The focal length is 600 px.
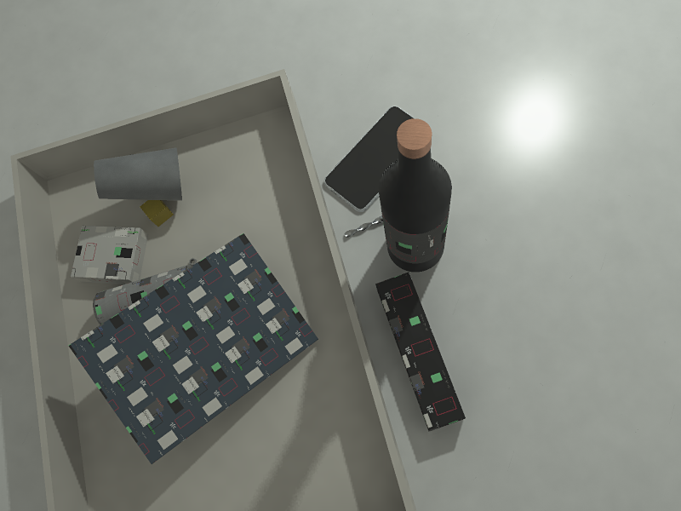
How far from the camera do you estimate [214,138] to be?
2.899 feet

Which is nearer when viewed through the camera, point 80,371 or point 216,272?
point 216,272

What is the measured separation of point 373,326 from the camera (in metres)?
0.773

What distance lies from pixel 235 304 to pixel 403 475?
0.932 feet

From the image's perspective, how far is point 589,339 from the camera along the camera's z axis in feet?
2.413

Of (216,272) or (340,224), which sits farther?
(340,224)

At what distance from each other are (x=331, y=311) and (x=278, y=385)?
0.116 metres

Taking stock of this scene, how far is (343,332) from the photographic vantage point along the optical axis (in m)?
0.773

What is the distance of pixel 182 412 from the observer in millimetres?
704

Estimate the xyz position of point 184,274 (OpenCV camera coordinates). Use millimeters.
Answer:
(-192, 24, 736)

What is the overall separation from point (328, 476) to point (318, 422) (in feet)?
0.209

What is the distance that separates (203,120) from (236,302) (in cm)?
28.8

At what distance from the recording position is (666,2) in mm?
863

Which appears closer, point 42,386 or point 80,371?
point 42,386

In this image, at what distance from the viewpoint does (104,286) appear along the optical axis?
2.735 ft

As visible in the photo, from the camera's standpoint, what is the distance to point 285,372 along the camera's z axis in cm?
76.6

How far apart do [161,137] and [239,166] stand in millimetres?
125

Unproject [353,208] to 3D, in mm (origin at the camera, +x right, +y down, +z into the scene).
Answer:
(18, -65, 822)

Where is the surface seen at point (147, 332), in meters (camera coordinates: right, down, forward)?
(-0.230, 0.092, 0.712)

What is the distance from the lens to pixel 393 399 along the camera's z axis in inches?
29.24

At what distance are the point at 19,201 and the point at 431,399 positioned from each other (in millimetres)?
602
